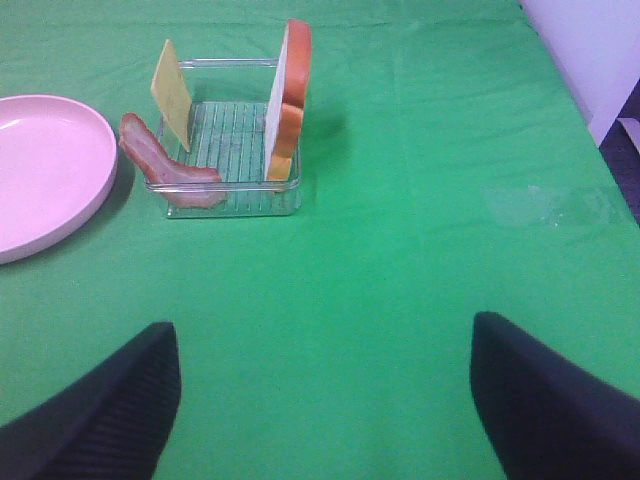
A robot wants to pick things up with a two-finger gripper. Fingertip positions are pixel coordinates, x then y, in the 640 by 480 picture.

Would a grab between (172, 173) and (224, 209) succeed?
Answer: No

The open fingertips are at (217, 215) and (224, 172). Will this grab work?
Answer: Yes

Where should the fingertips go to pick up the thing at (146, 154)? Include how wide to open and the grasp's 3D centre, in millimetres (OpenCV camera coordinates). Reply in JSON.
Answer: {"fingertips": [[178, 216], [204, 159]], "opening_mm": 73, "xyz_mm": [-118, -33, 460]}

